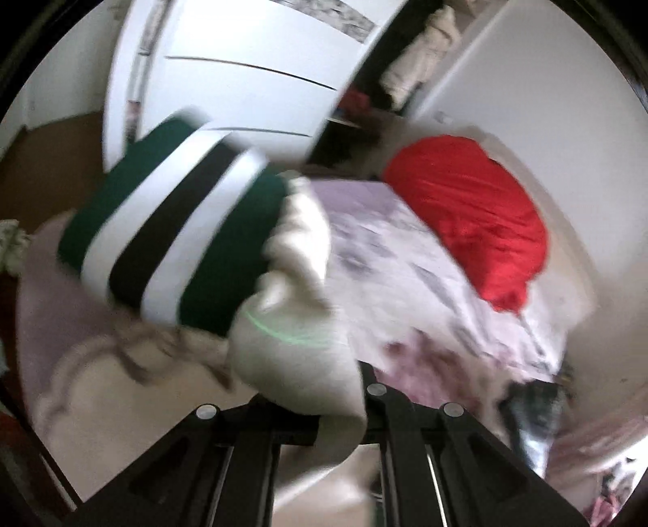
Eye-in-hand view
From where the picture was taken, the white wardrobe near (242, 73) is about 0.631 metres away.
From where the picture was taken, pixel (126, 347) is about 0.219 metres away.
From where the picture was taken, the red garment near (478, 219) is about 0.764 metres away.
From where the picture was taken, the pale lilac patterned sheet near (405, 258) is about 0.631 metres away.
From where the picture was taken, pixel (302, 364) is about 0.072 metres away.
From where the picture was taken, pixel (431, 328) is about 0.519 metres away.
